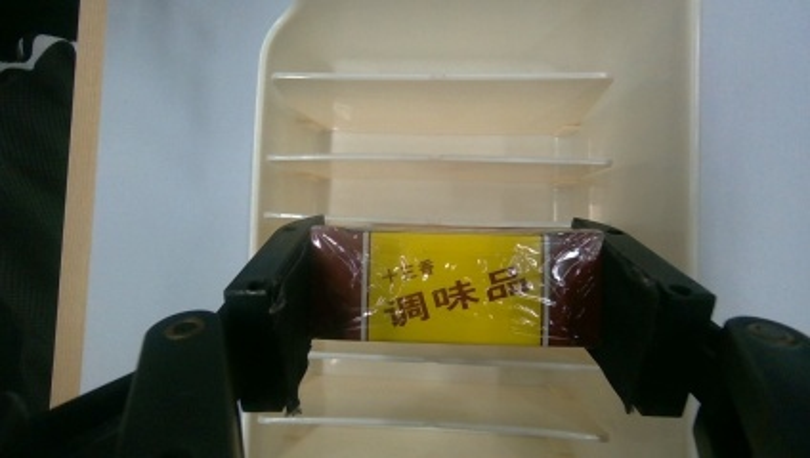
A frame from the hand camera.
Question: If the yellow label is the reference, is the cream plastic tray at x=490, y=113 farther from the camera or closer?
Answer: farther

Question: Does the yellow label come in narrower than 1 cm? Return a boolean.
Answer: False

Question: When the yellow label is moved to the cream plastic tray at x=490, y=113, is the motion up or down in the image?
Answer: up

